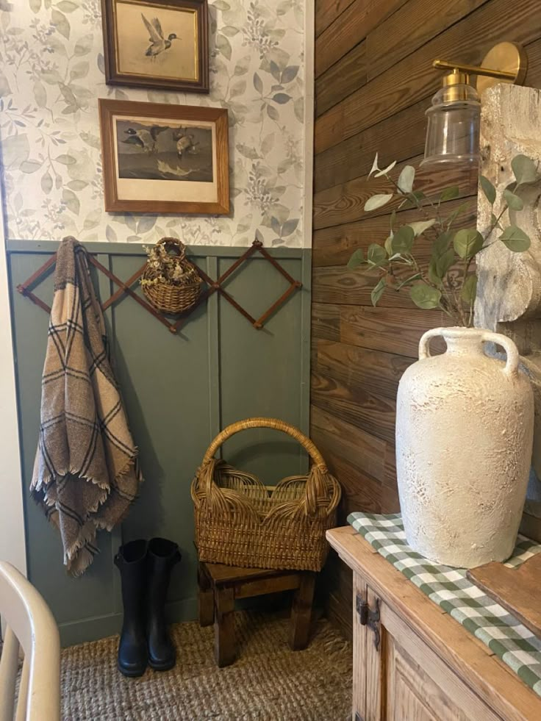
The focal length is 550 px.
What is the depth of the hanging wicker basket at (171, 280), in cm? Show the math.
Opposite edges: (171, 237), (171, 315)
True size: about 25.7 cm
Size in the image = 315 - 237 = 78 px
Depth = focal length * true size / size in the image = 550 * 25.7 / 78 = 181.2 cm
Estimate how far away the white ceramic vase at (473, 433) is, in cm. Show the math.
Opposite edges: (464, 327), (464, 569)
True size: about 37.3 cm
Size in the image = 569 - 327 = 242 px
Depth = focal length * true size / size in the image = 550 * 37.3 / 242 = 84.8 cm
